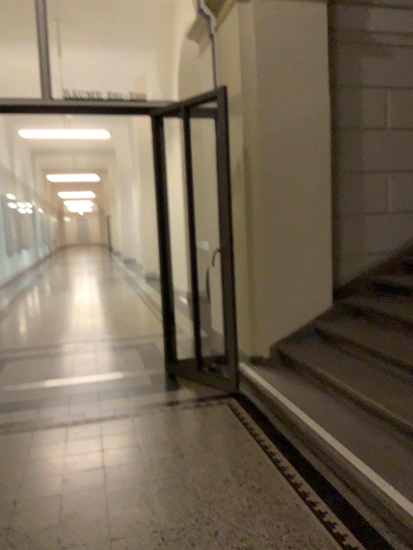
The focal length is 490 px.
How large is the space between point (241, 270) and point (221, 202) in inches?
21.8

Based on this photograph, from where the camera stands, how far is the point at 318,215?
365 centimetres

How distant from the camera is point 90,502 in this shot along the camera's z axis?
2.16 metres

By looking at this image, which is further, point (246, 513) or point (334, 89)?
point (334, 89)

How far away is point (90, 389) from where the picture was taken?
3.63m

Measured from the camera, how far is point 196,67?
14.7ft

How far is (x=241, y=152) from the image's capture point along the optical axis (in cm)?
364

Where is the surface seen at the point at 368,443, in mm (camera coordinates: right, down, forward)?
(758, 792, 2291)

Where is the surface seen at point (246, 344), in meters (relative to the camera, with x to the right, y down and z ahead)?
(0.32, 0.57, 3.97)

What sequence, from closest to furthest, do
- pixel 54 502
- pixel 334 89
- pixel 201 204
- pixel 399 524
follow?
1. pixel 399 524
2. pixel 54 502
3. pixel 334 89
4. pixel 201 204

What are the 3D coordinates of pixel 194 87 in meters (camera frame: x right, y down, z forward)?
(-0.12, -1.80, 4.67)

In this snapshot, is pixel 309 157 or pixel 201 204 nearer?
pixel 309 157

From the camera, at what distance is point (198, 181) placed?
4762mm

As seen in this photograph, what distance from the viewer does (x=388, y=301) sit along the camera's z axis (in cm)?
358

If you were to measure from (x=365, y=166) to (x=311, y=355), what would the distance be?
1761mm

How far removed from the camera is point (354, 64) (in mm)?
3972

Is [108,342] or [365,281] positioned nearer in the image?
[365,281]

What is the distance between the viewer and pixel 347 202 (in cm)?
406

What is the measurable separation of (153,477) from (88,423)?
32.5 inches

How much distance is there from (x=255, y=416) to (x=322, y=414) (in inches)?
20.3

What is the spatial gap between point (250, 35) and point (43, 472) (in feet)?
10.1

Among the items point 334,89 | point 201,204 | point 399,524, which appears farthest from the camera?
point 201,204

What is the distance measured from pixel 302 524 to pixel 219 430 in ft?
3.13
